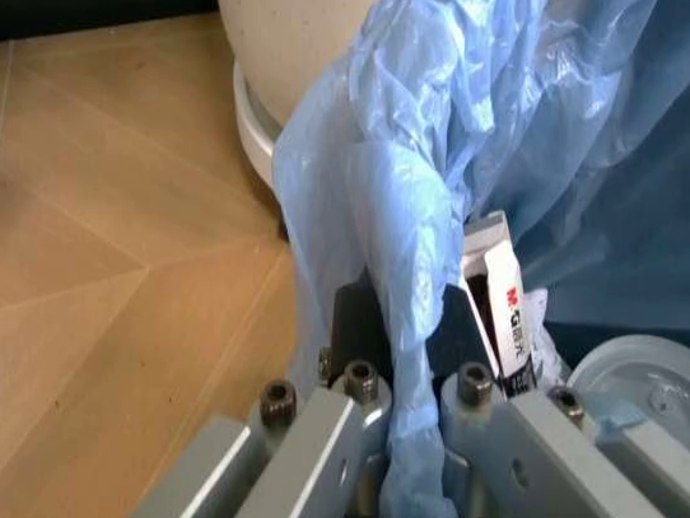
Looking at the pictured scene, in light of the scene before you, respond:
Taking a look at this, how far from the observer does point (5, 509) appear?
15.94 inches

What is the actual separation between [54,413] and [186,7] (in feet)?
1.920

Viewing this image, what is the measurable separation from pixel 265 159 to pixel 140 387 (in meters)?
0.245

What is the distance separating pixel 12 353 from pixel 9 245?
129 millimetres

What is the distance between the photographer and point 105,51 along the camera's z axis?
738 millimetres

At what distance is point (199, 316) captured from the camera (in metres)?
0.512

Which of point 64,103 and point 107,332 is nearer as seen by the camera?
point 107,332

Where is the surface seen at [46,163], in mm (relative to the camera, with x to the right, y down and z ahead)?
(-434, -104, 614)

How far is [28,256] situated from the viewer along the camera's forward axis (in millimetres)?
541

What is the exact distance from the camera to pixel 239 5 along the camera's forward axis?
41.0 centimetres

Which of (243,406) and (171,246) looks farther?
(171,246)

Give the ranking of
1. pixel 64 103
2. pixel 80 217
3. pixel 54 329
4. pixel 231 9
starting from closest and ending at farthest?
pixel 231 9, pixel 54 329, pixel 80 217, pixel 64 103

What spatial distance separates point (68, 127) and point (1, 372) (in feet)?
1.017

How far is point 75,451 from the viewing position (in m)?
0.433

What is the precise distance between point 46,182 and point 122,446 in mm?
339

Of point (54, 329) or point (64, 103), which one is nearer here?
point (54, 329)

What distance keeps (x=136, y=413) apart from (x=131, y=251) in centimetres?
17.4

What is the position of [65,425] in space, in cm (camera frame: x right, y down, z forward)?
(-29.8, 13.4, 44.4)

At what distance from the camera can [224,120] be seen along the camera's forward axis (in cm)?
67.6

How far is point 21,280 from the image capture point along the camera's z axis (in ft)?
1.716

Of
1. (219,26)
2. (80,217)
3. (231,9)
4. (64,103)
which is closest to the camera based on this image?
(231,9)

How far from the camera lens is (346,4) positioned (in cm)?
33.8

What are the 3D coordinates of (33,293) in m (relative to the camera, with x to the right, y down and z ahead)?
(-0.383, 0.032, 0.516)
